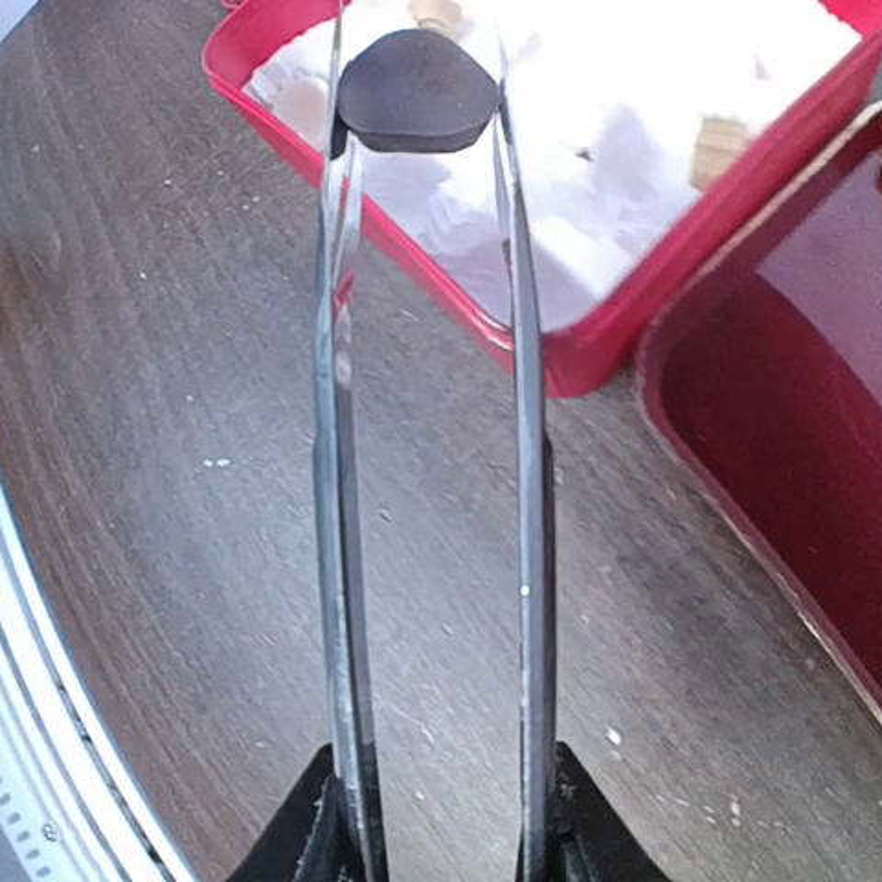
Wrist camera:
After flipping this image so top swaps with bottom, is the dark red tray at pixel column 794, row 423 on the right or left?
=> Right
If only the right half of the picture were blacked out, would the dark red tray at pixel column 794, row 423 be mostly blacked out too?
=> Yes
